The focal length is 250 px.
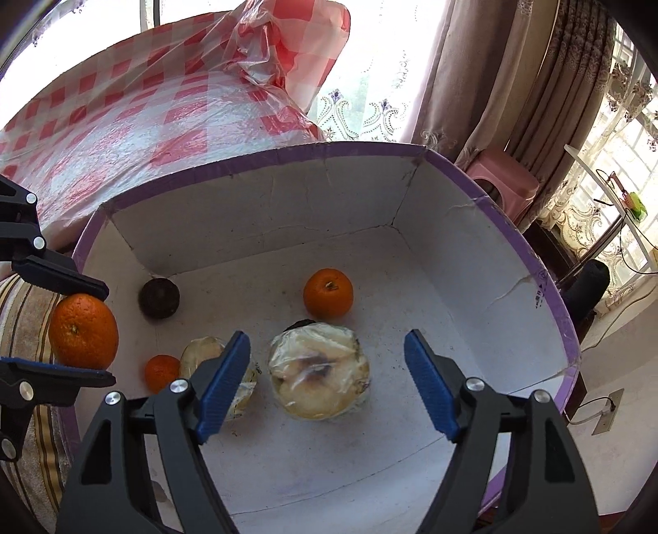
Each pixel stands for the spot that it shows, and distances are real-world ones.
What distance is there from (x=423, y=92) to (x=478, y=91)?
8.58 inches

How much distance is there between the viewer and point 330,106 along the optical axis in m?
0.88

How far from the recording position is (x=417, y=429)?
17.9cm

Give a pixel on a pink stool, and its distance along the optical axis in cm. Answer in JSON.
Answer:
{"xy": [504, 185], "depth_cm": 74.7}

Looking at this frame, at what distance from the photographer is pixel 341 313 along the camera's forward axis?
0.694ft

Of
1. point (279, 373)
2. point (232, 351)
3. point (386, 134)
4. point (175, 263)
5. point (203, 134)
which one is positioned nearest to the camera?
point (232, 351)

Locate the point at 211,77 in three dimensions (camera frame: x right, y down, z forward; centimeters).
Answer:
(-22.5, -37.4, 34.4)

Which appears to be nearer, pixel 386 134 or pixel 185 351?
pixel 185 351

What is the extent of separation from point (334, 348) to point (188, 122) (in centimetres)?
27.6

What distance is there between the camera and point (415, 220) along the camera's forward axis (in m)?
0.27

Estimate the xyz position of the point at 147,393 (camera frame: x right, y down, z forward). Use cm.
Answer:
(-14.7, 10.1, 15.0)

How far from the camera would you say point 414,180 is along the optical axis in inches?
9.56

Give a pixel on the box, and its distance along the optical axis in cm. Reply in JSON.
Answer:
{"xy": [514, 230], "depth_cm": 16.6}

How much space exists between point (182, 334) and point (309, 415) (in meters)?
0.14

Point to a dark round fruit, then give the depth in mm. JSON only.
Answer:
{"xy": [158, 298], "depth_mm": 194}

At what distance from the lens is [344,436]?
0.17m

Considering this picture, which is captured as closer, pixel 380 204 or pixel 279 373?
pixel 279 373

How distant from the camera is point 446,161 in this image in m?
0.20

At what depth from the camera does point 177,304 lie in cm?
21.0

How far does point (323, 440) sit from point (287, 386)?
0.241 ft
